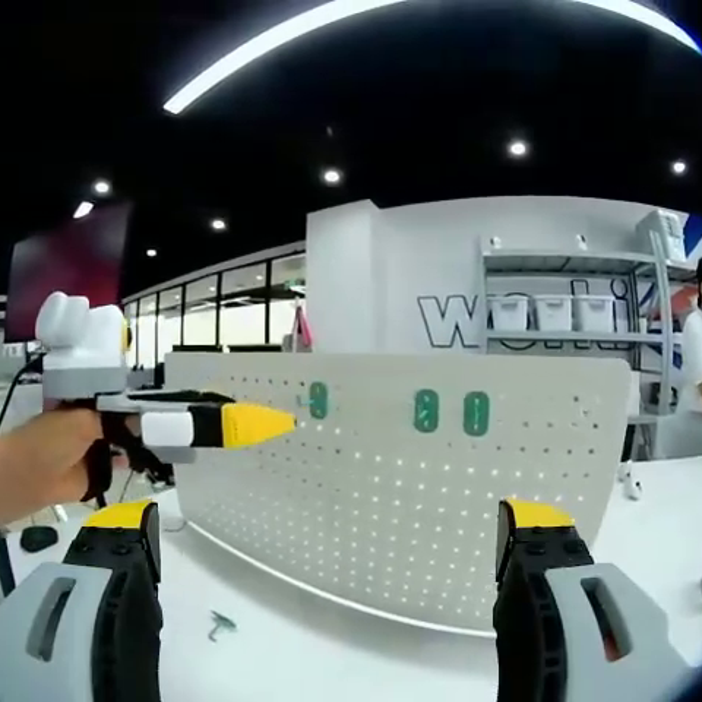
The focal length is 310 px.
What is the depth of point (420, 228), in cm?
262.8
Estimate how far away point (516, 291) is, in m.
2.21
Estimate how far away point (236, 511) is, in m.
0.47
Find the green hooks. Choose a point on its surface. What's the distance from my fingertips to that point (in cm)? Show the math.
Where the fingertips would meet: pixel (353, 488), depth: about 12.8 cm
Green hooks: pixel (426, 410), depth: about 30.1 cm
Ahead = object depth - fingertip depth = 30.1 - 12.8 = 17.3 cm
Right of the fingertips: about 8.8 cm
Down from the fingertips: about -0.7 cm
Straight-line distance = sqrt(ahead^2 + right^2 + down^2) = sqrt(17.3^2 + 8.8^2 + (-0.7)^2) = 19.4 cm
